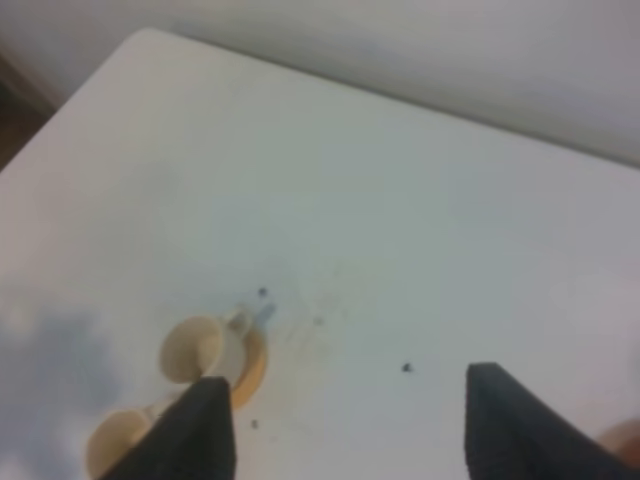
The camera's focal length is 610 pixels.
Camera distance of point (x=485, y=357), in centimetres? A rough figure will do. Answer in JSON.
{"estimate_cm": 37}

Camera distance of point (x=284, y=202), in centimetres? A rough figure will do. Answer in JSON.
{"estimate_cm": 49}

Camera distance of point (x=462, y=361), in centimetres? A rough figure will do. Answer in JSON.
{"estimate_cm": 38}

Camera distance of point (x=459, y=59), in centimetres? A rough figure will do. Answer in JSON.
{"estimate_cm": 48}

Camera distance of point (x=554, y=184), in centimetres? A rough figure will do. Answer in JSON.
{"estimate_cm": 41}

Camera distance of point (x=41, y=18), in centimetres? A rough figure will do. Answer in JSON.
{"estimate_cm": 83}

